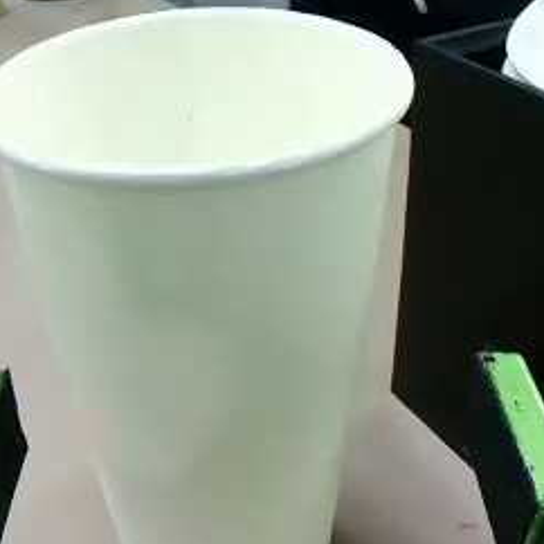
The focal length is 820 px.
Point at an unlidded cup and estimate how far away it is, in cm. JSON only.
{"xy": [192, 291], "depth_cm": 14.1}
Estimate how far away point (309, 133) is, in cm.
19.6
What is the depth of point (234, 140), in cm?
20.7
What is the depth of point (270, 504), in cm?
18.1
